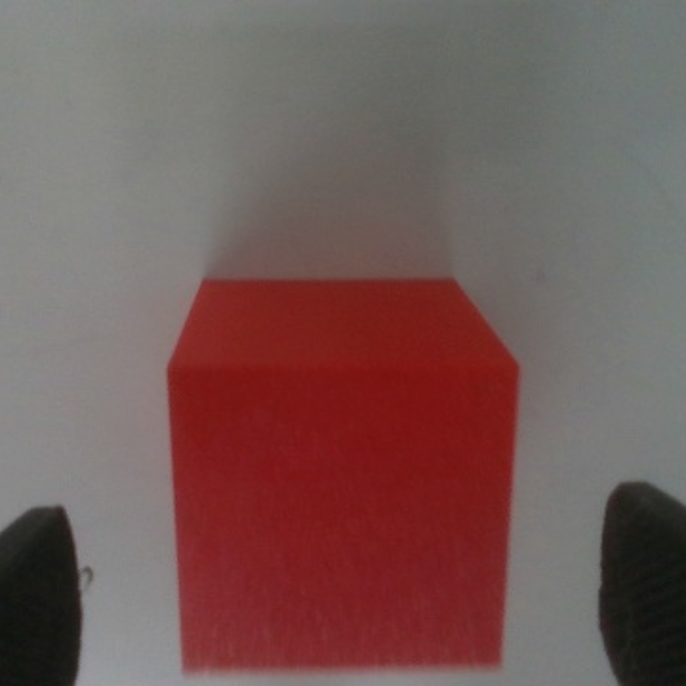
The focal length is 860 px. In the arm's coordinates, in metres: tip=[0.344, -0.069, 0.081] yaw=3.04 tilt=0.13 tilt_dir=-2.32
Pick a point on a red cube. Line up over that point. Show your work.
Red cube: at (342, 467)
Where the gripper would land: (344, 559)
Gap right in the image ≈ 0.001 m
Gap up in the image ≈ 0.014 m
Image right, in the arm's axes = (cos(yaw), sin(yaw)) = (cos(3.04), sin(3.04)) = (-0.995, 0.101)
Image up, in the arm's axes = (-sin(yaw), cos(yaw)) = (-0.101, -0.995)
Move = gap right * image right + gap up * image up = 0.001 * (-0.995, 0.101) + 0.014 * (-0.101, -0.995) = (-0.002, -0.014) m
Target = tip + move = (0.344, -0.069) + (-0.002, -0.014) = (0.342, -0.083) m
Distance to move = sqrt((-0.002)^2 + (-0.014)^2) = 0.014 m
Lined up already (within 0.02 m)? 0.014 < 0.02, so yes
